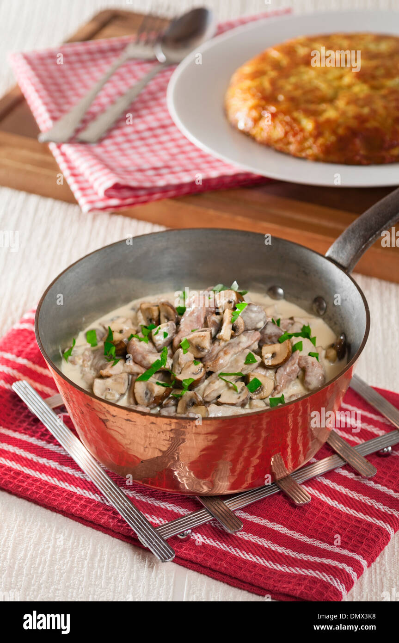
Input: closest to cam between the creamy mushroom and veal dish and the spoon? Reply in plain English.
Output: I'd say the creamy mushroom and veal dish.
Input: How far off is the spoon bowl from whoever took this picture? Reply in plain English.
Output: I'd say 896 mm.
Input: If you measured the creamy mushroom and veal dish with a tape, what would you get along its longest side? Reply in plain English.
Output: Approximately 146 mm.
